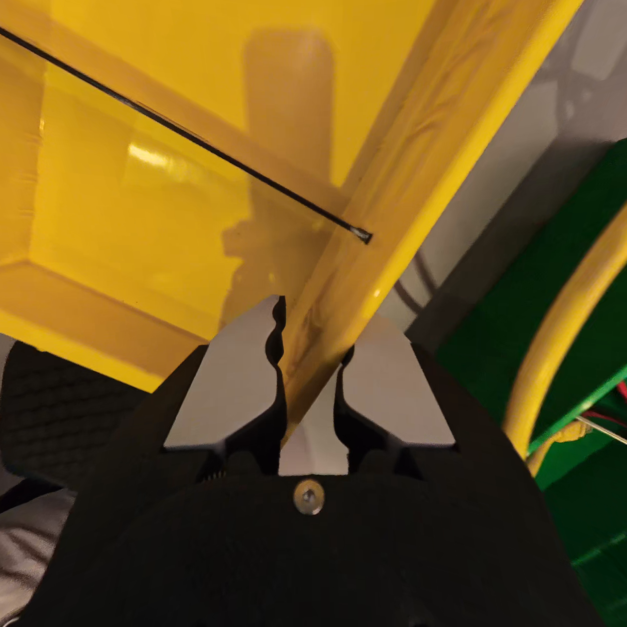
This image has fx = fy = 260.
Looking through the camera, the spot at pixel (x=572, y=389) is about 10.4 cm away.
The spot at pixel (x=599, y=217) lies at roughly 13.4 cm from the camera.
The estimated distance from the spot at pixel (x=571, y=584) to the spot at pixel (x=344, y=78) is 20.0 cm.
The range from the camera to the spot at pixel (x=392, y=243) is 8.5 cm.
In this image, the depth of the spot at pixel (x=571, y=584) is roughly 4.3 cm.
